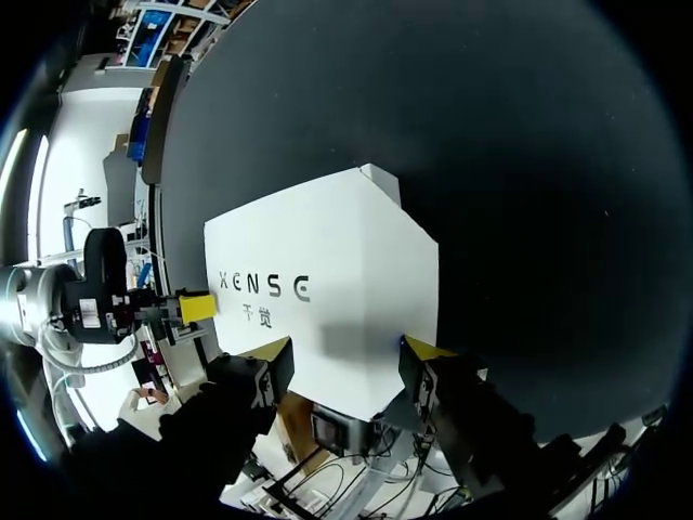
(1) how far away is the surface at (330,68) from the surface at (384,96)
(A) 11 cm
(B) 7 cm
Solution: (B)
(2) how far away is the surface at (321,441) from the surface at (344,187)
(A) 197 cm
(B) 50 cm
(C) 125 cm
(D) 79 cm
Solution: (C)
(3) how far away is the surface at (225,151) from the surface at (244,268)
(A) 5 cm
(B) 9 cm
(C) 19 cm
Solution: (C)
